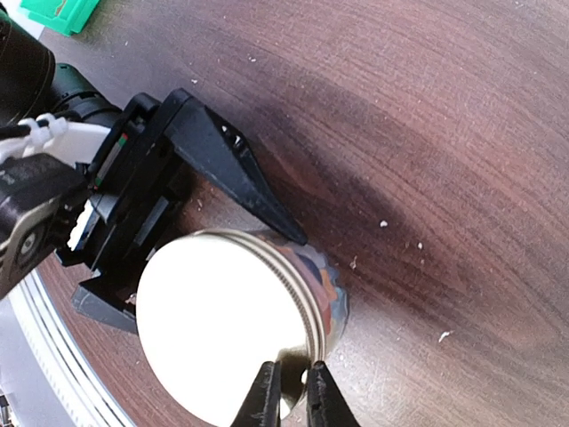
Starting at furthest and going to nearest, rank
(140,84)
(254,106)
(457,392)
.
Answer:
1. (140,84)
2. (254,106)
3. (457,392)

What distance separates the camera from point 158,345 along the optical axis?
112 mm

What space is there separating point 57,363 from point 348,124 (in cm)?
40.6

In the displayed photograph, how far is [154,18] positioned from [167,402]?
0.34m

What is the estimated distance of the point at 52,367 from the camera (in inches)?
10.49

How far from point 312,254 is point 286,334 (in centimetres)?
5.3

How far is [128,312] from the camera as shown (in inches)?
5.14

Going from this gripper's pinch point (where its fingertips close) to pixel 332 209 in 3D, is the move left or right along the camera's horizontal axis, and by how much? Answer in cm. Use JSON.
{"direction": "right", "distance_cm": 2.1}

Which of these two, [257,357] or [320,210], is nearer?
[257,357]

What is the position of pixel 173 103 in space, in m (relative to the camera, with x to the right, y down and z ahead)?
(-0.048, -0.045, 0.114)

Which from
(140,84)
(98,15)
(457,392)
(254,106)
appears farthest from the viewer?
(98,15)

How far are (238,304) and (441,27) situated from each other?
178 mm

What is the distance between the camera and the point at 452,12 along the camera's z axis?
13.4 centimetres

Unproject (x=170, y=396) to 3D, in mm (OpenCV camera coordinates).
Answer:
(-92, 144, 192)

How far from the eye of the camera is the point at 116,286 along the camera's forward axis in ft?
0.47

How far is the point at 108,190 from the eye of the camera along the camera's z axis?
121 millimetres

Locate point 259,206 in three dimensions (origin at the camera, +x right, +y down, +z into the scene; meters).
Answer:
(-0.012, -0.002, 0.124)

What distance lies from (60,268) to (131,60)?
224 millimetres

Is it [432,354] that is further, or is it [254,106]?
[254,106]

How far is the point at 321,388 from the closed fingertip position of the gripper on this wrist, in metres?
0.02

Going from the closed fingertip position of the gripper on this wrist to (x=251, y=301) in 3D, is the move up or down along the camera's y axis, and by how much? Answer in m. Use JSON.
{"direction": "up", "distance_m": 0.025}

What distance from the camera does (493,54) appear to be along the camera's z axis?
12.6cm

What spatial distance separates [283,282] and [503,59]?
165 millimetres

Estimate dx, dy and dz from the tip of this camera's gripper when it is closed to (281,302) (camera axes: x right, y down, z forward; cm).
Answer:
(-0.4, -2.6, 0.0)

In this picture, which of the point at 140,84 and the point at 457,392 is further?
the point at 140,84

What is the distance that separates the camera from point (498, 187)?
12.5 centimetres

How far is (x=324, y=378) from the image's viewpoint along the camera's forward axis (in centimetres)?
7.7
